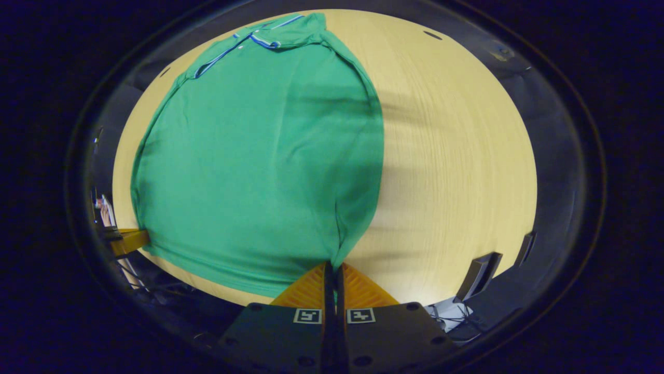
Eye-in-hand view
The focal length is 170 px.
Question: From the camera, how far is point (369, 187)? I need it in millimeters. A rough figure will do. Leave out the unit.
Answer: 136

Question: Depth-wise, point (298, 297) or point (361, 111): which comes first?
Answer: point (298, 297)

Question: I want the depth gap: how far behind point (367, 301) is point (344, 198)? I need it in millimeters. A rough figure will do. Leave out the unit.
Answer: 61

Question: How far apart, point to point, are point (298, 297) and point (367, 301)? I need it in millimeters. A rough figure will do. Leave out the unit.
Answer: 42

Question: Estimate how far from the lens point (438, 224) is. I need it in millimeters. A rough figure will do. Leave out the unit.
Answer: 133

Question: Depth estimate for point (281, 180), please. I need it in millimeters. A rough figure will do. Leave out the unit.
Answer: 138

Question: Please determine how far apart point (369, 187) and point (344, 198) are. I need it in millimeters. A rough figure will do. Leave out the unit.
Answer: 23

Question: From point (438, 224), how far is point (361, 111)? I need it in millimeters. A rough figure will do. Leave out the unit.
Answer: 139

